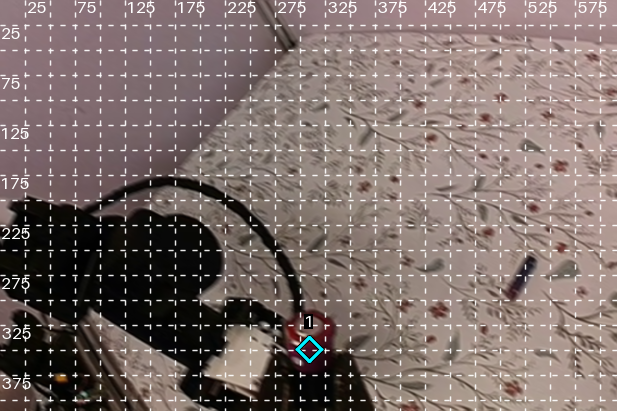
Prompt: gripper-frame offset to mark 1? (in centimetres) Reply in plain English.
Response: The arm brings its fingertips to mark 1 by translating the gripper 0.1 centimeters left, 1.6 centimeters up and 0.6 centimeters back.

